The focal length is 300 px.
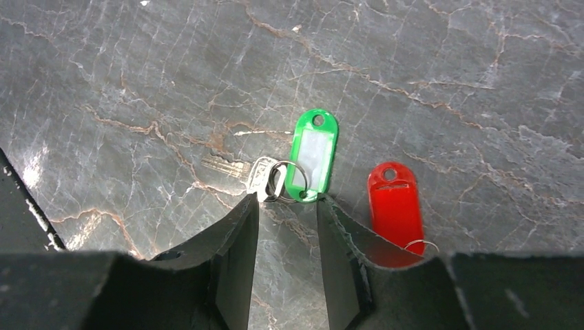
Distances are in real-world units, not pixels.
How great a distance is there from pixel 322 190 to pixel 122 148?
5.27 inches

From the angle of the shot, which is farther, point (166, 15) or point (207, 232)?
point (166, 15)

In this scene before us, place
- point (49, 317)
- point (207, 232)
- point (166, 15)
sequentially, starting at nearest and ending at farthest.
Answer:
point (49, 317)
point (207, 232)
point (166, 15)

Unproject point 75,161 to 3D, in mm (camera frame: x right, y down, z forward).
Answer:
(-149, -3, 204)

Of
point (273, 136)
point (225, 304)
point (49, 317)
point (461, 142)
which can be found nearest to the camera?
point (49, 317)

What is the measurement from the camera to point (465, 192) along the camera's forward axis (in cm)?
13.6

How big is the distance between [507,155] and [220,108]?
0.479 feet

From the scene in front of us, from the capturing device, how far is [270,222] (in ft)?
0.533

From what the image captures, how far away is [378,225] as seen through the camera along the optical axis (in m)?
0.142

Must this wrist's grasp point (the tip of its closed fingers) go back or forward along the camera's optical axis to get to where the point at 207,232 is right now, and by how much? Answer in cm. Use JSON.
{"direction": "back", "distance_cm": 5.3}

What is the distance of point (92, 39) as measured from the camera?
0.201 metres

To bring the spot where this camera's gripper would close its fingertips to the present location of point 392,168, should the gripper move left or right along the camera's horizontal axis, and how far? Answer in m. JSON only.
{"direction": "right", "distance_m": 0.050}

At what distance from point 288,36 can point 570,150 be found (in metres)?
0.140

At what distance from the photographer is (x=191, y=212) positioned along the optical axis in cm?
17.7

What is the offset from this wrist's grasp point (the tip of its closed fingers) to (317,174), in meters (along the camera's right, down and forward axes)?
(0.015, -0.012, 0.003)

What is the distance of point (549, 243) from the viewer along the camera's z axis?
126 millimetres

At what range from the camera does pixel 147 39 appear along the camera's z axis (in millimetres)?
188

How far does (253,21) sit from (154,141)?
0.094m

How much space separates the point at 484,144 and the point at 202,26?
0.164 m

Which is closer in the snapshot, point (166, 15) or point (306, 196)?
point (306, 196)

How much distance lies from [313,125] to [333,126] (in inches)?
0.43

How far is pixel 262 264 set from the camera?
164 millimetres

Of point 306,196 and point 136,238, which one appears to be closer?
point 306,196

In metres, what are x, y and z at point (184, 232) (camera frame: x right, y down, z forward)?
(-0.064, 0.040, 0.179)

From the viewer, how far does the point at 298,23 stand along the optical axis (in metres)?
0.160

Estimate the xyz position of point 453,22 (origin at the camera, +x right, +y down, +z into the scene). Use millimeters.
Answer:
(76, -67, 138)

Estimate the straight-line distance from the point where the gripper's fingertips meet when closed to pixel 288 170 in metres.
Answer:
0.015
